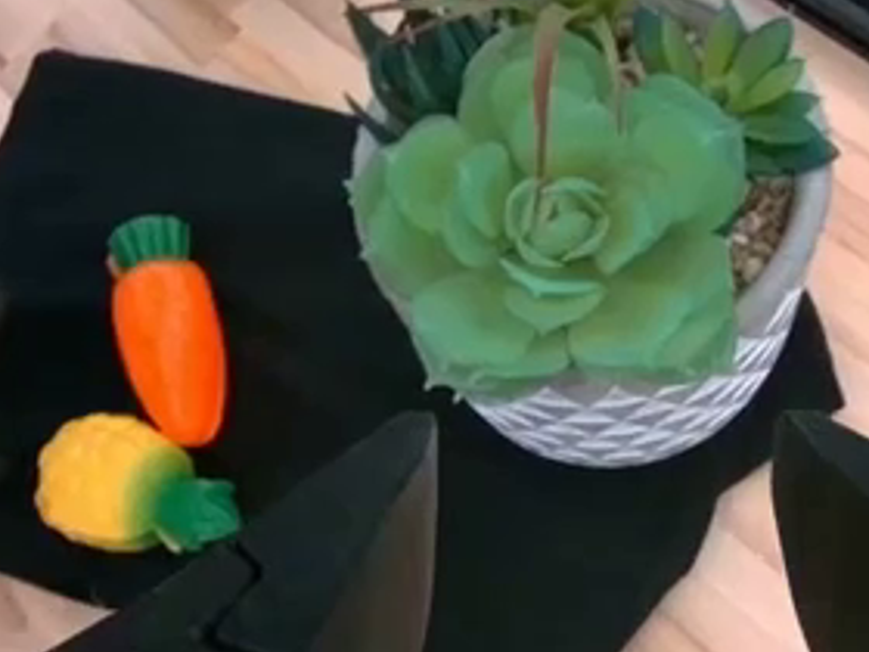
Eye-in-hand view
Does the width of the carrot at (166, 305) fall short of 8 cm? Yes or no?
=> Yes.
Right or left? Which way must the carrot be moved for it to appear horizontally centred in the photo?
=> Right.
